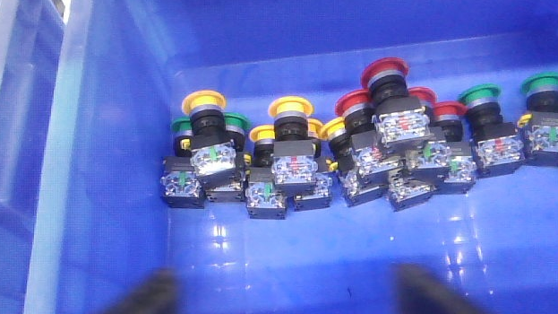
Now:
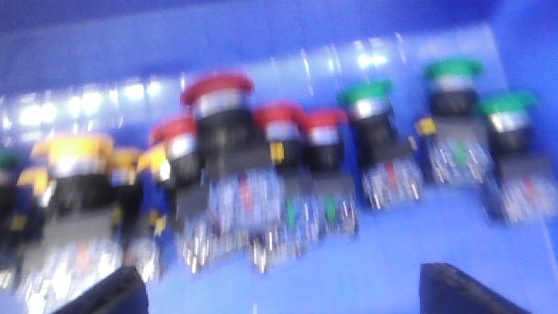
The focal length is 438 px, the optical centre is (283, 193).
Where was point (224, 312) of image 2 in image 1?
[368, 237]
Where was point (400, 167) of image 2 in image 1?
[506, 140]
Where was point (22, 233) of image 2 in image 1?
[250, 165]
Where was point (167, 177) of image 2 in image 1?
[341, 133]
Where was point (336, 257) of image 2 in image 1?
[455, 207]
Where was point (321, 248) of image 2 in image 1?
[443, 200]
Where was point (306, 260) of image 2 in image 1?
[431, 207]
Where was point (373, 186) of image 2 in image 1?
[485, 151]
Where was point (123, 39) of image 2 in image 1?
[312, 66]
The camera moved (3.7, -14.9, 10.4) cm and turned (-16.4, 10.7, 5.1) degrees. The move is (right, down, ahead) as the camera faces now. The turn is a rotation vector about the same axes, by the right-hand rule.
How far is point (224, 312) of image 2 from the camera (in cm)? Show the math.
In image 1: (368, 237)
Lens distortion: small
With the camera's turn undone = (368, 237) rotated by (16.4, -10.7, -5.1) degrees = (283, 107)
Disparity in y = 107 - 312 = -205 px
Pixels from centre = 107 - 193 = -86 px
Depth = (focal length * move down - pixels from centre * move ahead) / disparity = (438 * (-14.9) - (-86) * 10.4) / (-205) = (-6526.2 - (-894.4)) / (-205) = -5631.8 / (-205) = 27.5 cm
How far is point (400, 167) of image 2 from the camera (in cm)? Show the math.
In image 1: (506, 140)
Lens distortion: small
With the camera's turn undone = (506, 140) rotated by (16.4, -10.7, -5.1) degrees = (413, -3)
Disparity in y = -3 - 167 = -170 px
Pixels from centre = -3 - 193 = -196 px
Depth = (focal length * move down - pixels from centre * move ahead) / disparity = (438 * (-14.9) - (-196) * 10.4) / (-170) = (-6526.2 - (-2038.4)) / (-170) = -4487.8 / (-170) = 26.4 cm
